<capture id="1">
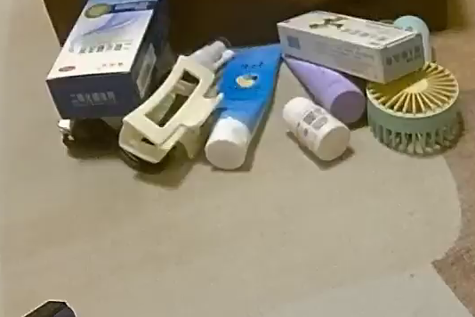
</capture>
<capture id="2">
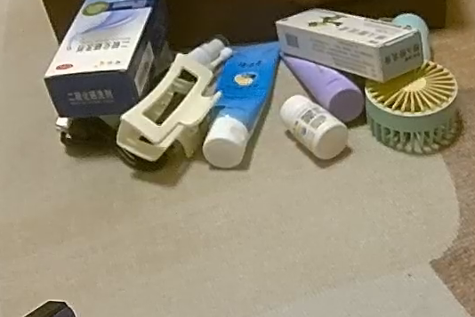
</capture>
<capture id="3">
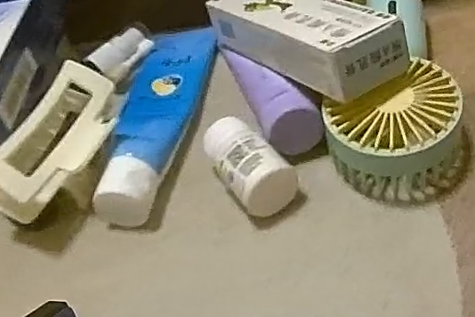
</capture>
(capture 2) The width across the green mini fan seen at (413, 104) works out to 6.4 cm.
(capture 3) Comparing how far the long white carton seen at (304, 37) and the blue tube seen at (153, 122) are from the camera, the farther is the blue tube.
